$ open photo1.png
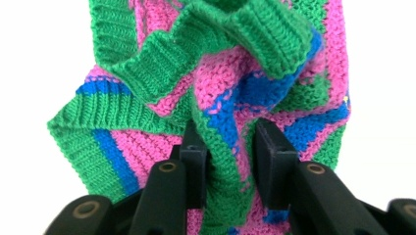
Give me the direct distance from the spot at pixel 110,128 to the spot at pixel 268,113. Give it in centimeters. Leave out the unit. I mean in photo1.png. 6.6
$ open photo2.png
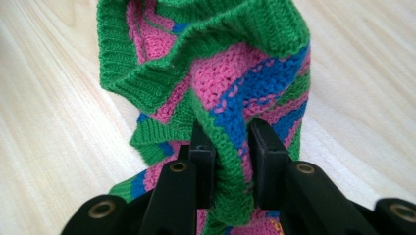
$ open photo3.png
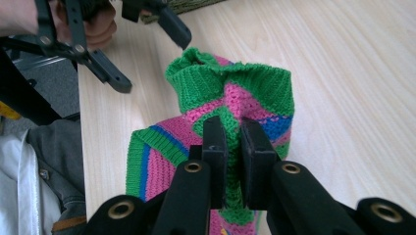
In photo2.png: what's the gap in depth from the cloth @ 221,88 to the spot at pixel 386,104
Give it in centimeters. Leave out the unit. 7.5
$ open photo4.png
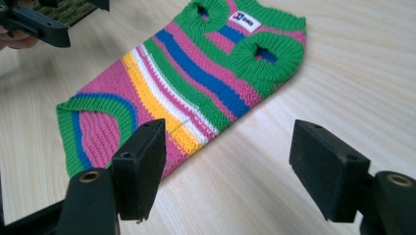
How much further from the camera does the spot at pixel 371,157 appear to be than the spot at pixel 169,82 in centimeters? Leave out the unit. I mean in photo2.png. 5.3
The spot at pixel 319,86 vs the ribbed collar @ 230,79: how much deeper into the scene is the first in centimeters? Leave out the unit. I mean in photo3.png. 14.9
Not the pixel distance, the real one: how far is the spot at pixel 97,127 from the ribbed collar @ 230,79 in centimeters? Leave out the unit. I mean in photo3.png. 21.6
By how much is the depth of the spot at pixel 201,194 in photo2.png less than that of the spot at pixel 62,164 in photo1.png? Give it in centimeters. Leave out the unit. 3.6
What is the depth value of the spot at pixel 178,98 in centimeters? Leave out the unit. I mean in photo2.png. 9.8
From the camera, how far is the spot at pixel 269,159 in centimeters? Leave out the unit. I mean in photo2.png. 7.1
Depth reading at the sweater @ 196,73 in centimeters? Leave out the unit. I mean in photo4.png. 21.3
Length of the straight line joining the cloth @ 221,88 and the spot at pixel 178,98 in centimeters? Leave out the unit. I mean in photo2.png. 3.0
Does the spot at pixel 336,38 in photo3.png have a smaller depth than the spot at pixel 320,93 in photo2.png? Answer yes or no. no
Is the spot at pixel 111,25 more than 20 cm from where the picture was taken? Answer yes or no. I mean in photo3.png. yes
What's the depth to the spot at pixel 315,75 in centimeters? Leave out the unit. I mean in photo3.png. 25.4
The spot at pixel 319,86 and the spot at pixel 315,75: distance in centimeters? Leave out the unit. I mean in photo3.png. 1.7
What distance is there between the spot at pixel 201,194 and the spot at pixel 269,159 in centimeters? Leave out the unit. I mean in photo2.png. 2.6
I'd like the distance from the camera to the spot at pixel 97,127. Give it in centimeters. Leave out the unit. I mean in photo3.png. 25.6
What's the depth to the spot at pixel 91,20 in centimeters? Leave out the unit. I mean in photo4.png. 34.7
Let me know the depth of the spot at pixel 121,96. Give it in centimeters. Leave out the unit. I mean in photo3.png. 27.1
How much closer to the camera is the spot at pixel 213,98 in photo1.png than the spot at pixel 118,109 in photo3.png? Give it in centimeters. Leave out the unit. 19.5
